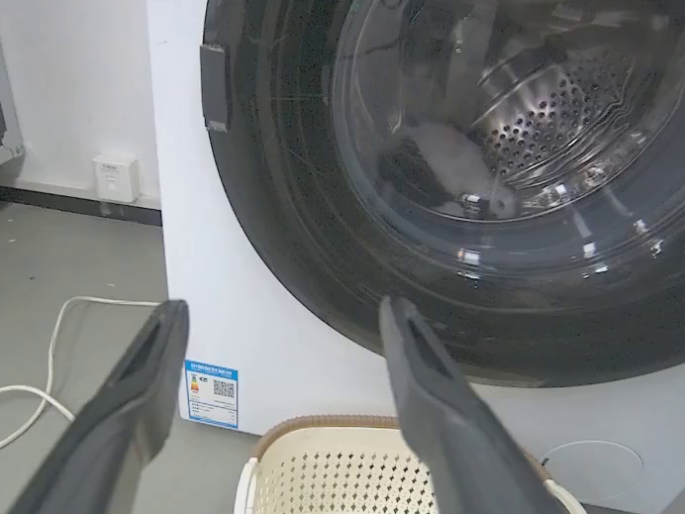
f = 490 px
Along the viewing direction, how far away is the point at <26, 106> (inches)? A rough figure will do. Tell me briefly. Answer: From the viewpoint of this photo, the point at <26, 106> is 40 in away.
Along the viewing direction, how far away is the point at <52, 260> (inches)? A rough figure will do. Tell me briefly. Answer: From the viewpoint of this photo, the point at <52, 260> is 38 in away.
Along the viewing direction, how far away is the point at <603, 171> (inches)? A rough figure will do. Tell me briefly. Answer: From the viewpoint of this photo, the point at <603, 171> is 17 in away.
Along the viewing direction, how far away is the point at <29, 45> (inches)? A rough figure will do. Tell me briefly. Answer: From the viewpoint of this photo, the point at <29, 45> is 37 in away.
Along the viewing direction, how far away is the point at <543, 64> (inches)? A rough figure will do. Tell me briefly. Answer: From the viewpoint of this photo, the point at <543, 64> is 16 in away.
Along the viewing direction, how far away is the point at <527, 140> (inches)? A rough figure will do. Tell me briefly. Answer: From the viewpoint of this photo, the point at <527, 140> is 17 in away.
